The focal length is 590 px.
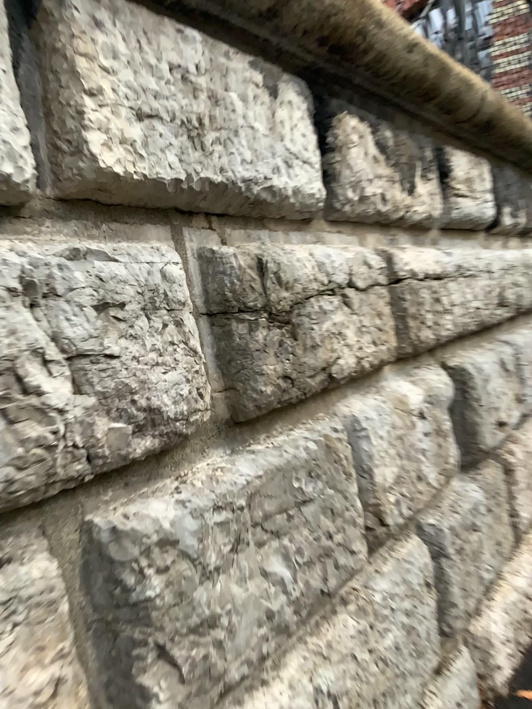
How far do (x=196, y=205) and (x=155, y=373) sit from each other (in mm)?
399

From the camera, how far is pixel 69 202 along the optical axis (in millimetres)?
1005

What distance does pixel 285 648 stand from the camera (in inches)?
47.3

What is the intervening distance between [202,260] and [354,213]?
25.9 inches

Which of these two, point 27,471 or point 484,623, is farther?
point 484,623

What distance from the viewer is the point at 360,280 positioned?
5.22ft

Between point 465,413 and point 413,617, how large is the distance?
0.89 m

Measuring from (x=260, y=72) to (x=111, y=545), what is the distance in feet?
3.33

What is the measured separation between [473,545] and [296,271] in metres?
1.31

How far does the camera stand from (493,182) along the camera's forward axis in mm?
2859

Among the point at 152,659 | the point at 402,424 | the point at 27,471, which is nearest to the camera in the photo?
the point at 27,471

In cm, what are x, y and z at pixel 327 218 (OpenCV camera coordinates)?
(17, -35, 162)

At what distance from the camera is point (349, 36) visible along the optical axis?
153 centimetres

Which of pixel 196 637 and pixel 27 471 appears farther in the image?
pixel 196 637

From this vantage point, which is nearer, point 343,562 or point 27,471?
point 27,471

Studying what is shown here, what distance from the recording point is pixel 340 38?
1.53m

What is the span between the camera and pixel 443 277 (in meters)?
2.09

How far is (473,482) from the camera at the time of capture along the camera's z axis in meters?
2.20

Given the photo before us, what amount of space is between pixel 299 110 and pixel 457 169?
3.83 ft

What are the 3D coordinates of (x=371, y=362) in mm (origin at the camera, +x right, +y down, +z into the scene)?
(296, 45, 1642)

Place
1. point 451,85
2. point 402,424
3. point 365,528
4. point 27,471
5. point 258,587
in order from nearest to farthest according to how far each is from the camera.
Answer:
1. point 27,471
2. point 258,587
3. point 365,528
4. point 402,424
5. point 451,85

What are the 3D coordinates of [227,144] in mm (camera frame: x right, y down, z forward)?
(-75, -405, 1181)

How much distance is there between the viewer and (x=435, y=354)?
2.18 metres
